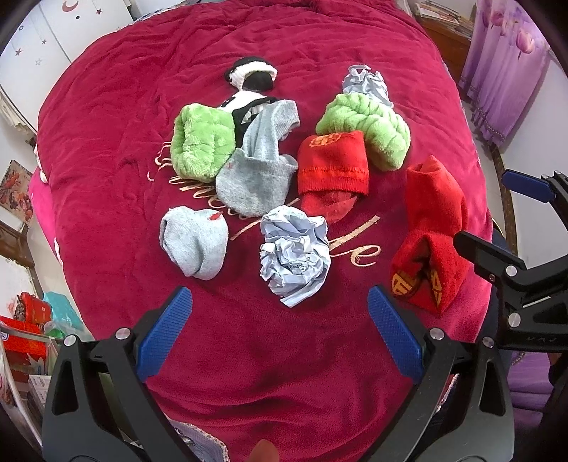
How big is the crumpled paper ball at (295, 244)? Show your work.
Real size ≈ 7.0 cm
Opposite edges: (295, 208), (295, 305)
Apparent size = 305 - 208 = 97 px
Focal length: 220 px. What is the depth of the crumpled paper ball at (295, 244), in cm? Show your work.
Distance from the camera = focal length * real size / apparent size = 220 * 7.0 / 97 = 15.9 cm
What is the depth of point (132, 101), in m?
0.369
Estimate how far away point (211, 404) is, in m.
0.130
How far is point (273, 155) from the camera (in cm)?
19.8
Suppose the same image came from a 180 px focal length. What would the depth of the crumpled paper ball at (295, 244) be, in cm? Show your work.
Distance from the camera = focal length * real size / apparent size = 180 * 7.0 / 97 = 13.0 cm
